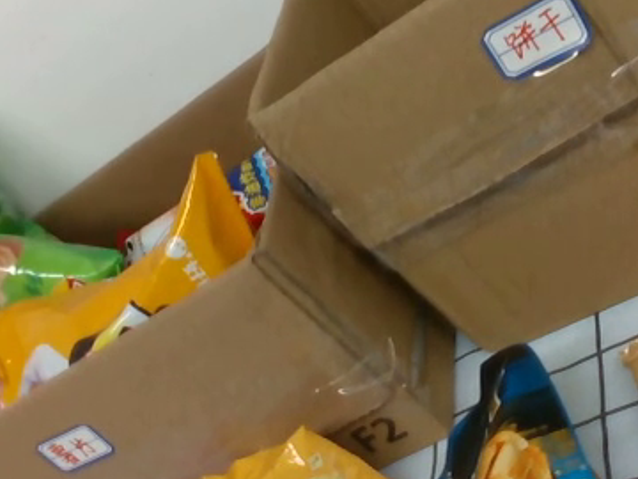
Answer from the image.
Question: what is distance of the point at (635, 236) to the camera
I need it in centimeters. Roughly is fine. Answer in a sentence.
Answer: The depth of the point at (635, 236) is 48cm.

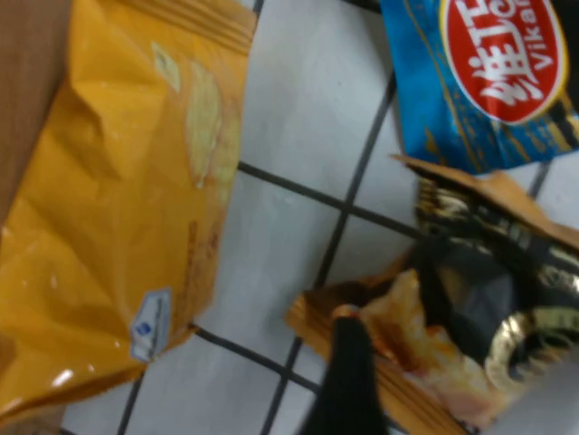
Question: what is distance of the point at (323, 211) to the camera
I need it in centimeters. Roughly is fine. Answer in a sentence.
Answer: The depth of the point at (323, 211) is 18cm.

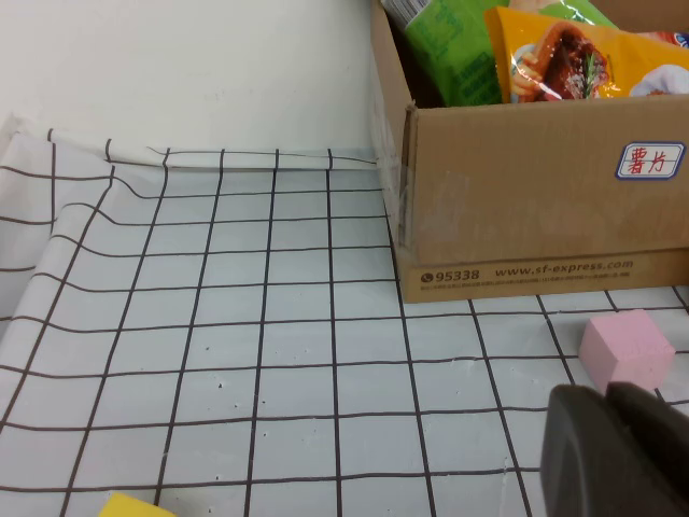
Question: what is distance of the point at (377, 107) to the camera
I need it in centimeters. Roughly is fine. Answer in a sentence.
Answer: The depth of the point at (377, 107) is 53cm.

